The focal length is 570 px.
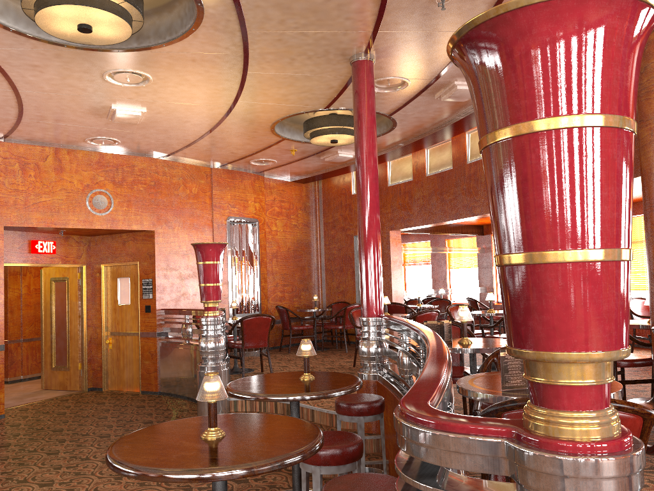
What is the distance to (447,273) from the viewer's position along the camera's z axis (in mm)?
11013

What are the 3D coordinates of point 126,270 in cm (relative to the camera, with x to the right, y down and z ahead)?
(-315, 27, 887)

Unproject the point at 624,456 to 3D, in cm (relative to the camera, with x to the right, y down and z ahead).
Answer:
(50, 34, 95)

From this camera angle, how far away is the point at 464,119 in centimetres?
713

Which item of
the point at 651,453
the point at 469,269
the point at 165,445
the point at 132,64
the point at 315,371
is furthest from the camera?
the point at 469,269

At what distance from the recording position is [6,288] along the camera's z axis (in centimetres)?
1000

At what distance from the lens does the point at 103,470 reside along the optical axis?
4937mm

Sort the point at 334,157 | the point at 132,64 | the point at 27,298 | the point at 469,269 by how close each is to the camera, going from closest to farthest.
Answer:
the point at 132,64 → the point at 334,157 → the point at 27,298 → the point at 469,269

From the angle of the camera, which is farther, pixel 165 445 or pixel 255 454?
pixel 165 445

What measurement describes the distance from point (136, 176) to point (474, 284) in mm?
6795

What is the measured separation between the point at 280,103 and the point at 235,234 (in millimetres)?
3990

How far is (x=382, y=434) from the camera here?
12.9ft

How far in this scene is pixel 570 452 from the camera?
3.19ft

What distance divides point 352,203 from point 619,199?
9.88 metres

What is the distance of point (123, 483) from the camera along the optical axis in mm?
4591

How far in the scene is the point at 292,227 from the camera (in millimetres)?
10938

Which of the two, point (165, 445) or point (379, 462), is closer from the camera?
point (165, 445)

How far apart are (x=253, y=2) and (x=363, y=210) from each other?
1.90m

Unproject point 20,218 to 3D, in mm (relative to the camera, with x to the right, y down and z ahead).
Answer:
(-4044, -461, 7462)

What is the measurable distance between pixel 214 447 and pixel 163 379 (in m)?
6.66

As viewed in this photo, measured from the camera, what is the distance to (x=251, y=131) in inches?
295

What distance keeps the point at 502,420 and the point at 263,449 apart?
1178mm

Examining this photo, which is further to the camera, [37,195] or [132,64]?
[37,195]
